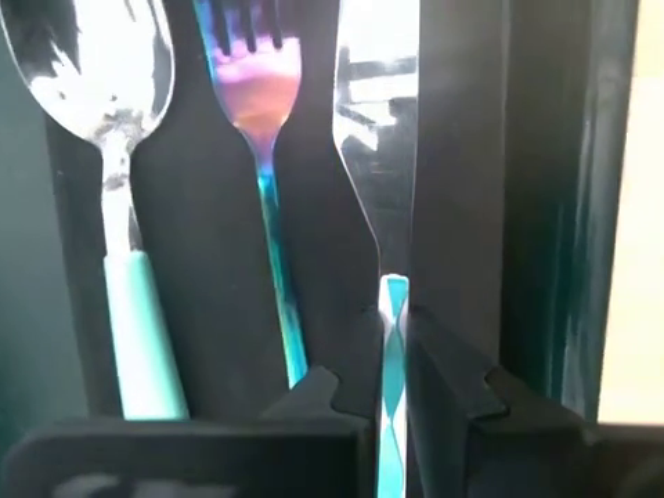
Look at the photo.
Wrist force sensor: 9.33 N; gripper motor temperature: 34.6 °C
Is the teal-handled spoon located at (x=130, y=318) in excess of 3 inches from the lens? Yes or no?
yes
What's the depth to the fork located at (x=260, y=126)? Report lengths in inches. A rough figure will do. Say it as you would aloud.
five inches
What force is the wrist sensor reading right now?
The wrist force sensor reads 9.33 N.
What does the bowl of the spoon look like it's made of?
Shiny metal
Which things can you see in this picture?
A spoon, a fork and a knife on a dark surface, with the black gripper at the bottom edge.
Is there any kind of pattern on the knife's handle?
Yes, it has teal diamond-like shapes edged with white or silver.
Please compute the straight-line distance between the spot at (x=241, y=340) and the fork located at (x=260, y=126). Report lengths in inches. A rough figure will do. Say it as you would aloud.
two inches
